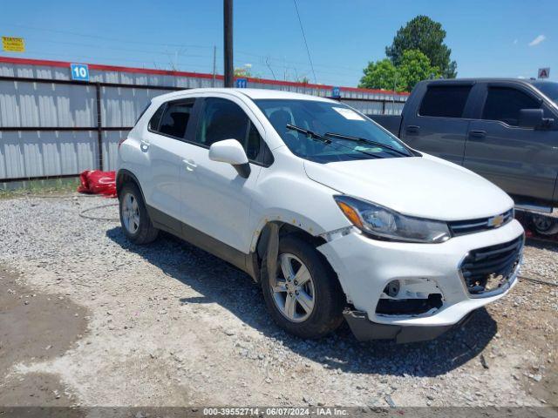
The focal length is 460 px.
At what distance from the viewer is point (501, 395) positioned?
115 inches

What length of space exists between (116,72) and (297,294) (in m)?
9.57

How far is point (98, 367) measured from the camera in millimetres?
3102

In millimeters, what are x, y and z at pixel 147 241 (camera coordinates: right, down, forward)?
(-1547, 386, 5441)

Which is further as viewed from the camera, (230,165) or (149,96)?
(149,96)

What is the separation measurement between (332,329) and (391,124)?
4.65 meters

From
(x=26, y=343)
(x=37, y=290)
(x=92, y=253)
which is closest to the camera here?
(x=26, y=343)

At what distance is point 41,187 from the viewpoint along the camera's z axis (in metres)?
9.73

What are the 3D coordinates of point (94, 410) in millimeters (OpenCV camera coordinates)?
(-1072, 1174, 2684)

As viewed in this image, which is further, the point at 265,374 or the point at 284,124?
the point at 284,124

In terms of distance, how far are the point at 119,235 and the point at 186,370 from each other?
3.40 m

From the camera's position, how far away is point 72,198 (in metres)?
8.73

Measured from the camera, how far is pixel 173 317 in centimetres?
380

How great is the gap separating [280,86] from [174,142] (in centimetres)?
1032

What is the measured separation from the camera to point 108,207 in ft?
25.5

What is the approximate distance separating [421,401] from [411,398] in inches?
2.3

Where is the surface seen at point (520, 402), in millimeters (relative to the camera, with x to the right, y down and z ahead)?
(1494, 1202, 2859)

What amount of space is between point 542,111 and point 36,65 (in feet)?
31.6

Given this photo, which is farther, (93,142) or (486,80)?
(93,142)

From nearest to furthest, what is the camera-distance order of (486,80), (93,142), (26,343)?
(26,343)
(486,80)
(93,142)

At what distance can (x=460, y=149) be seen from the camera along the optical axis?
6375 millimetres

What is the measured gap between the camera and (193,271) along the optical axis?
4.81 metres

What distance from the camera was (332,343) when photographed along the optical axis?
135 inches
